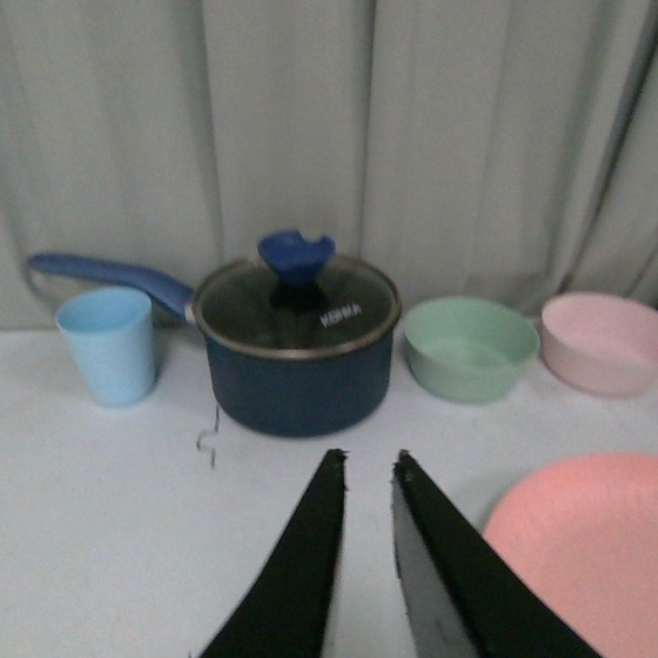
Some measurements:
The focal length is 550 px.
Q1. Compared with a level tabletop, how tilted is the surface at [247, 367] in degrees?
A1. 82°.

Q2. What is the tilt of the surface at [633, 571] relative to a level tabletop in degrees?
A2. 0°.

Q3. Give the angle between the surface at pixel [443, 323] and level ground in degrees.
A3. 66°.

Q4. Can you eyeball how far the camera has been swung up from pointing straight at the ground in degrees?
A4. 58°.

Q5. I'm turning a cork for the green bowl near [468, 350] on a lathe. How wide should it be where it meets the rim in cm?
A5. 10.9 cm.

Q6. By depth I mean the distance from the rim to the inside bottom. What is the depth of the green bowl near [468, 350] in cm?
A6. 4.2 cm.

